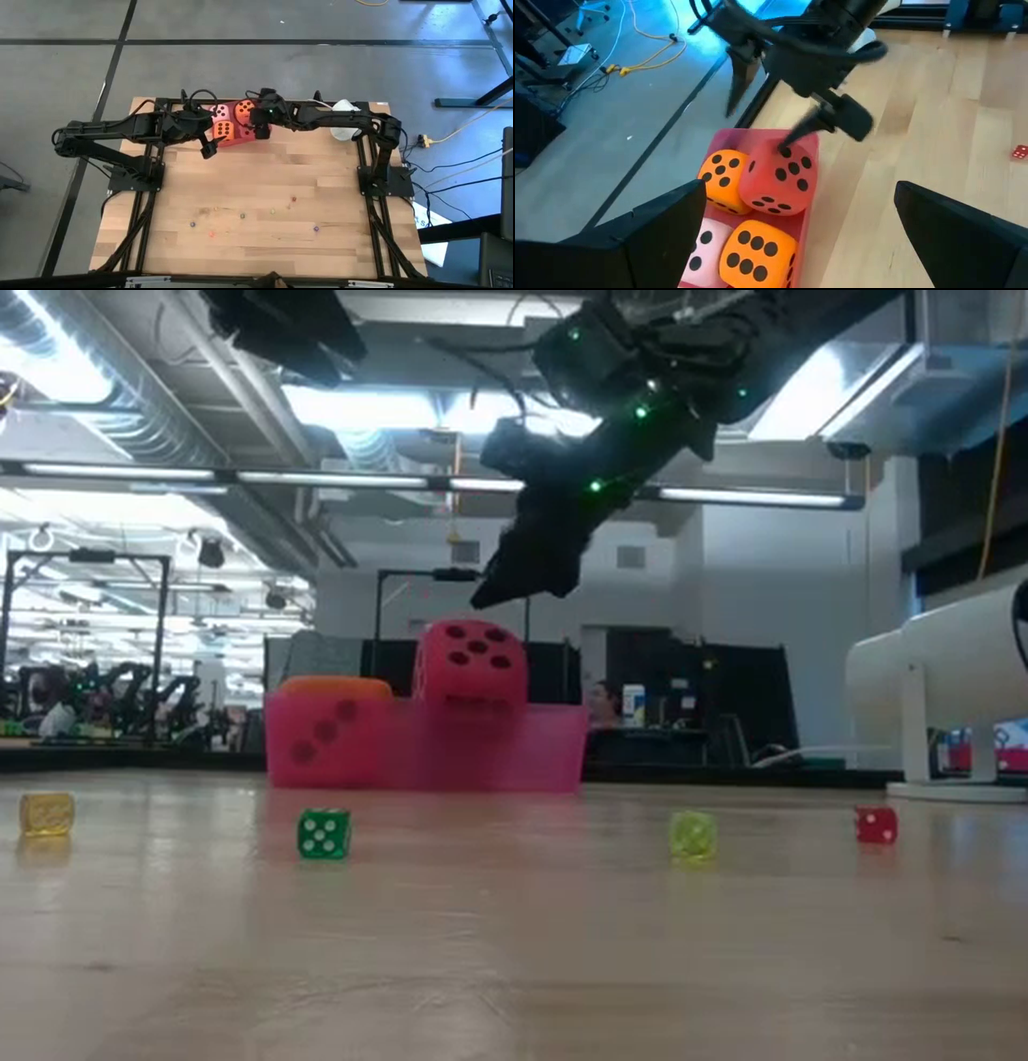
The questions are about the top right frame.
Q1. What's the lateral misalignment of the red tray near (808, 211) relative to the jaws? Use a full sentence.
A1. To be in line with the red tray near (808, 211), the fingertips should slide 4.1 centimetres right.

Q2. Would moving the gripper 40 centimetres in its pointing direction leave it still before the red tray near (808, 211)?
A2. no

